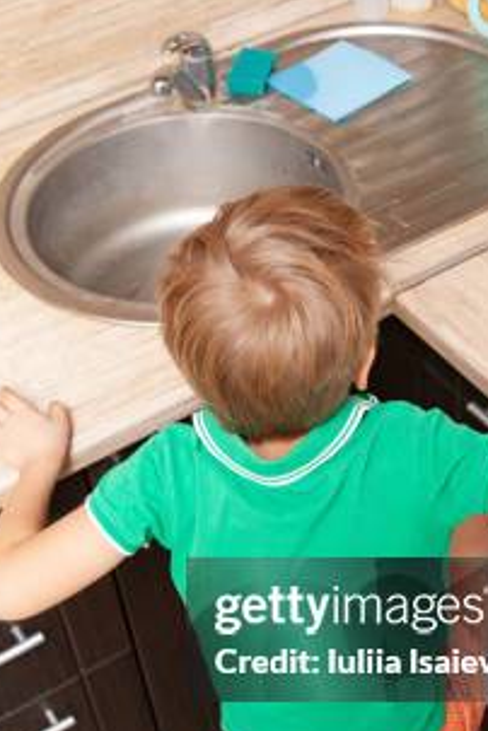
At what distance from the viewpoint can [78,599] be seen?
1345 mm

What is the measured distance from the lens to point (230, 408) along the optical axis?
0.92 m

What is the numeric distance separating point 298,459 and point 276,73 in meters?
0.78

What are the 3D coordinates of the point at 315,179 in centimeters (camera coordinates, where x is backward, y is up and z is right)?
(-155, 24, 9)

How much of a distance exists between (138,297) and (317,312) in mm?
717

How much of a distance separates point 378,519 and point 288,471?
92 mm

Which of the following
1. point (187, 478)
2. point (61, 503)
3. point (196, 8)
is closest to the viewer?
point (187, 478)

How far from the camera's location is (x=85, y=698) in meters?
1.46

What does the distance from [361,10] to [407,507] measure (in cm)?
90

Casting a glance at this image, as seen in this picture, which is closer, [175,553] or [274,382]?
[274,382]

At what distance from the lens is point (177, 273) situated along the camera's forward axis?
905mm

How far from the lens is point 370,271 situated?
91 cm

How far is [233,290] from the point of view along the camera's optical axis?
0.87 m

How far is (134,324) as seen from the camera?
1.25 metres

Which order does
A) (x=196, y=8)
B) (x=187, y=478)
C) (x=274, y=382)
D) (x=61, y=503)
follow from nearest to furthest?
(x=274, y=382)
(x=187, y=478)
(x=61, y=503)
(x=196, y=8)

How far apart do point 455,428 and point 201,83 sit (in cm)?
74

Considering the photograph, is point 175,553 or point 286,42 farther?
point 286,42

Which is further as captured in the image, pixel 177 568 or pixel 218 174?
pixel 218 174

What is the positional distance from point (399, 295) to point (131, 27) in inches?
23.4

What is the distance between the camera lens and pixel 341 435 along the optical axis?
3.24 ft

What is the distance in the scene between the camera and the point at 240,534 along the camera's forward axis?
102 cm

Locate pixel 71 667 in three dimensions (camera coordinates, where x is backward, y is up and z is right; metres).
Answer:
(-1.41, -0.36, -0.20)

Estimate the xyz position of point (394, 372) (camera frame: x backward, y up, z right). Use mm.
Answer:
(-1400, -9, 177)
